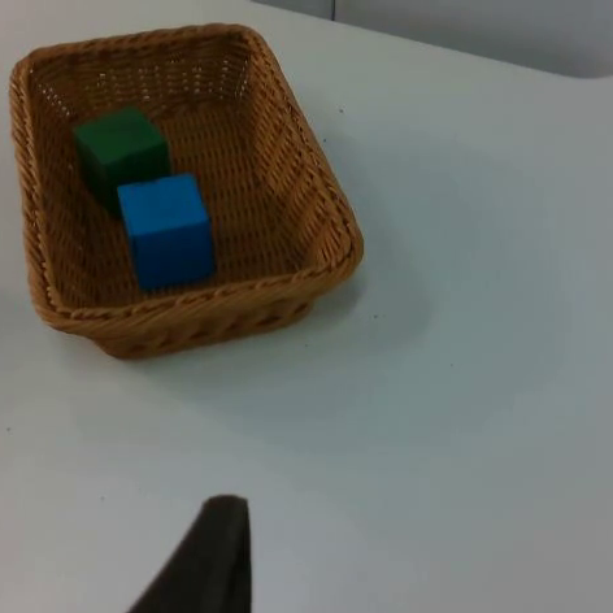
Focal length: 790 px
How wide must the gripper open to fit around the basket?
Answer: 19.8 centimetres
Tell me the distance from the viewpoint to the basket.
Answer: 45.3 centimetres
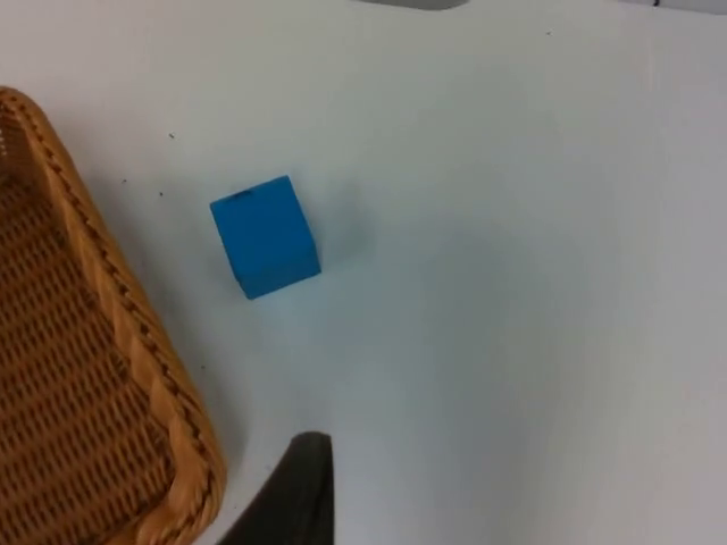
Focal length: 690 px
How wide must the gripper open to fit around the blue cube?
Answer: 4.9 centimetres
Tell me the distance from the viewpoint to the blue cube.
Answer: 39.9 centimetres
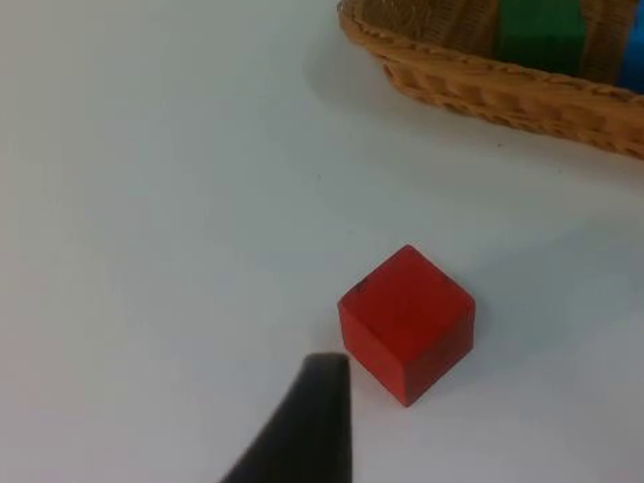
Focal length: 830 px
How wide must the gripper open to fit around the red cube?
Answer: 6.4 centimetres
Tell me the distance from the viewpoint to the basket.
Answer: 49.9 centimetres
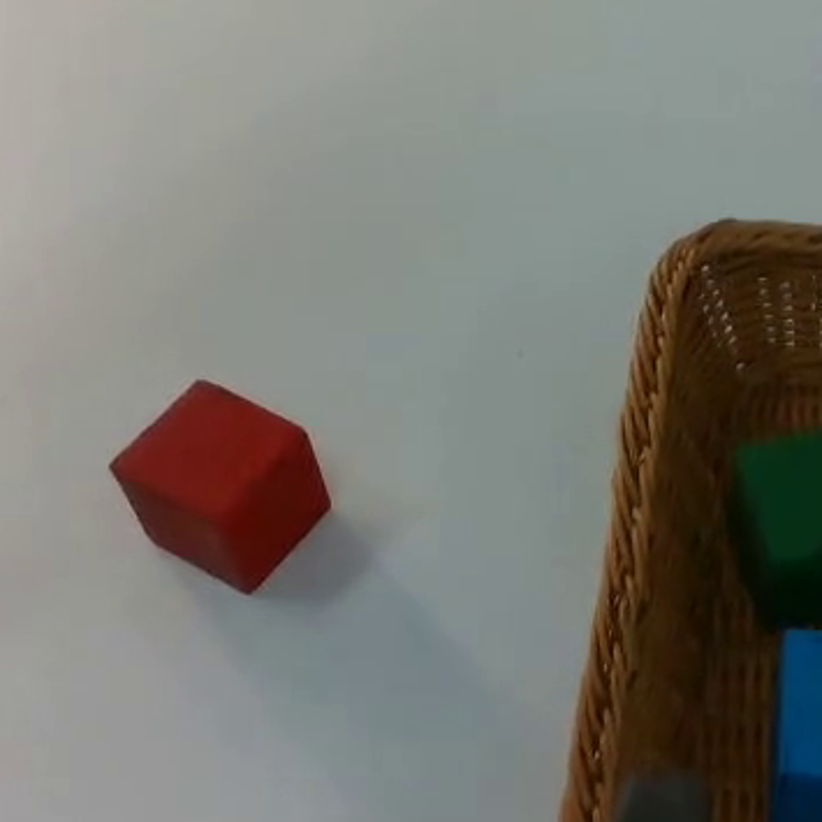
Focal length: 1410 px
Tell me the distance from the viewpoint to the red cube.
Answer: 49.5 centimetres
